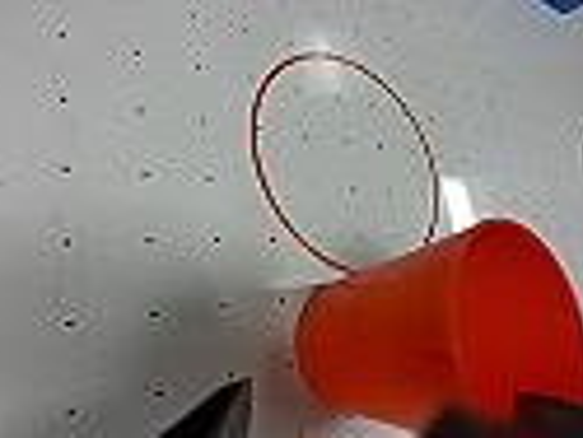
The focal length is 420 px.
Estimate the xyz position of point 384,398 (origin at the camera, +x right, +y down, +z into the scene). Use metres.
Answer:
(0.029, 0.055, 0.128)

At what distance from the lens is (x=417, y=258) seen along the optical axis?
129 millimetres

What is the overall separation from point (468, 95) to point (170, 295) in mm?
250

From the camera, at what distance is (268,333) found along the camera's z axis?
0.17 metres

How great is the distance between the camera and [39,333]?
129 mm

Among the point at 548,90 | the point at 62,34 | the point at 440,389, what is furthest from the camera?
the point at 548,90

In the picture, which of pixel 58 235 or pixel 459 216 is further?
pixel 459 216

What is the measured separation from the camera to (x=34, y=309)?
0.13m

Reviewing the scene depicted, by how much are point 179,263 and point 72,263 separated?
34 millimetres

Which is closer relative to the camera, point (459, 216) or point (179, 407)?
point (179, 407)

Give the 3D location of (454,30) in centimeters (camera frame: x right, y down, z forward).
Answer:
(12.2, -14.1, 31.0)

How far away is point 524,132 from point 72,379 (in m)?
0.34

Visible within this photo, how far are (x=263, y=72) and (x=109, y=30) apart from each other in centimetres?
6.7

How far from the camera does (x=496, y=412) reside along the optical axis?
145 millimetres

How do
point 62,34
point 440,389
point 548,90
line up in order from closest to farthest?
point 440,389 < point 62,34 < point 548,90

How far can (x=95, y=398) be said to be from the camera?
0.13 m

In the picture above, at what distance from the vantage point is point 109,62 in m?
0.16

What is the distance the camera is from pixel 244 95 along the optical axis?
7.57 inches

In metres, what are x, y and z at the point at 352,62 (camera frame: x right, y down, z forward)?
(0.034, -0.088, 0.237)

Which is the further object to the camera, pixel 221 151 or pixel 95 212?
pixel 221 151

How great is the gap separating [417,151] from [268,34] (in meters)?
0.11

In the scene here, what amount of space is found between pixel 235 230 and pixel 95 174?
0.177 ft

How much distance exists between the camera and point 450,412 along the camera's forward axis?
0.204 feet
